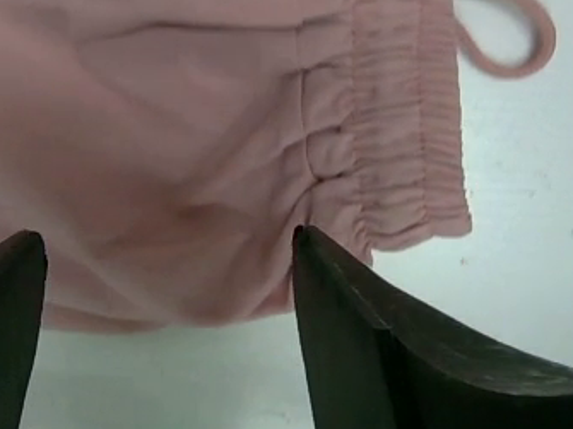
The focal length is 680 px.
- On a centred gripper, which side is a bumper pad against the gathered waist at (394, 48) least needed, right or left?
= left
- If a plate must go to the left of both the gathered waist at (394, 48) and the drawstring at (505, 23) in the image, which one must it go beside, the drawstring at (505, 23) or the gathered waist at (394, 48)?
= the gathered waist
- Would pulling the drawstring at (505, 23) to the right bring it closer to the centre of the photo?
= no
